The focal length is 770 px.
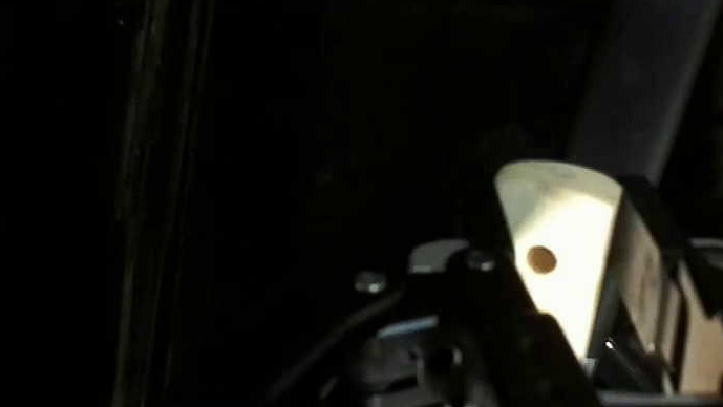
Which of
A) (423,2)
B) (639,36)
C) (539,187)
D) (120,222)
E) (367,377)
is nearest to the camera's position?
(367,377)

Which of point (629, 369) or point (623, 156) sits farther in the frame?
point (629, 369)

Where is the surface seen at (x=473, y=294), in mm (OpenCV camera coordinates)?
(17, 14, 116)

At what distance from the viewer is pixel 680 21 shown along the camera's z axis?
19.1cm

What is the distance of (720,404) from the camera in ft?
0.310

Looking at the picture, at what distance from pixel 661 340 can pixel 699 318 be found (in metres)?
0.025

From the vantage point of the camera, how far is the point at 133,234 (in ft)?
1.163

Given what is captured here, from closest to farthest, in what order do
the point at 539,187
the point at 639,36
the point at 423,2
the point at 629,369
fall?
the point at 539,187, the point at 639,36, the point at 629,369, the point at 423,2

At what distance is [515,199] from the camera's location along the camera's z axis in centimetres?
16.1

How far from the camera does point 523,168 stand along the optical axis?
16.2cm

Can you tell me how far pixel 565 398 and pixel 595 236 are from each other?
7.8cm

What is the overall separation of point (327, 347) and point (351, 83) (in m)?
0.237

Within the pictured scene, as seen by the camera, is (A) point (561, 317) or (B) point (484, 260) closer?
(B) point (484, 260)

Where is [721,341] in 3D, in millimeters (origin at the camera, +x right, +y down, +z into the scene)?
(49, 19, 102)

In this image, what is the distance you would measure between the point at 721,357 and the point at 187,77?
28.4 centimetres

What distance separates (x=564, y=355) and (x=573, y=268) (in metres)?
0.070

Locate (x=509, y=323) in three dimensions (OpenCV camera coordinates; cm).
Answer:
(2.0, 1.6, 10.2)

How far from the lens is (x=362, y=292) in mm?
118

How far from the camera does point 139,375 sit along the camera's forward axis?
1.190ft

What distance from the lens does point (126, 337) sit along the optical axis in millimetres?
361

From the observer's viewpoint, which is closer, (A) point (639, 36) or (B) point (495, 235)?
(B) point (495, 235)

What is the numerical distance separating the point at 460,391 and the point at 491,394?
26mm

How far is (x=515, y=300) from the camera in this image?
0.109 meters
